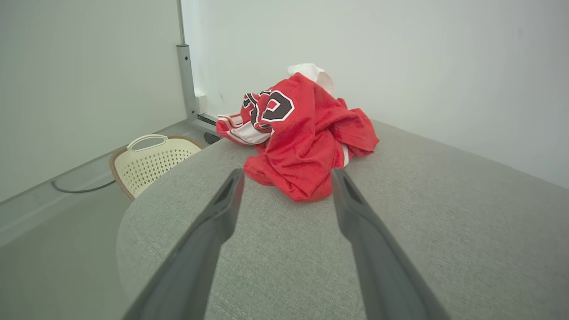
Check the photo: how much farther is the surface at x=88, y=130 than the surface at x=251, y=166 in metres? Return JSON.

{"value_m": 0.36}

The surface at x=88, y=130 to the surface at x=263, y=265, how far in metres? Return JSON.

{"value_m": 0.77}

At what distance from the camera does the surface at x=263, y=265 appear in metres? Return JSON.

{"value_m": 0.21}

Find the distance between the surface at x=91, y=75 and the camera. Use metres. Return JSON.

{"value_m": 0.60}

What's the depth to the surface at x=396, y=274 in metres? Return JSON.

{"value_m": 0.06}

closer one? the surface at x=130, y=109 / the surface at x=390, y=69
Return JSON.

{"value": "surface at x=390, y=69"}

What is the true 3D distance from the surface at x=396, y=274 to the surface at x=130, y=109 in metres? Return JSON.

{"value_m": 0.93}

